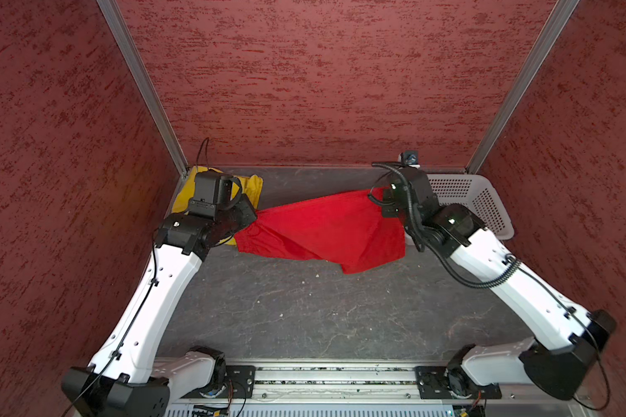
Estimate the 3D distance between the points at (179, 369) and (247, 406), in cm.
28.3
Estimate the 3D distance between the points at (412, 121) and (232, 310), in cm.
87.6
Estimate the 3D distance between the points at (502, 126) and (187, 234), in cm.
111.5
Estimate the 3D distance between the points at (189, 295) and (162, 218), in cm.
36.9
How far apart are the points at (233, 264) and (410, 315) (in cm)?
55.8
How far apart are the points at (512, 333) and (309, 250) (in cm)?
61.1
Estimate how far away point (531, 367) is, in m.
0.465
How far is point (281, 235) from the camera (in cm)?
81.2
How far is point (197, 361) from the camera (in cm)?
61.2
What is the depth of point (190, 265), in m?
0.466
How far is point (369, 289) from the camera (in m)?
0.921
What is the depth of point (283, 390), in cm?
74.2
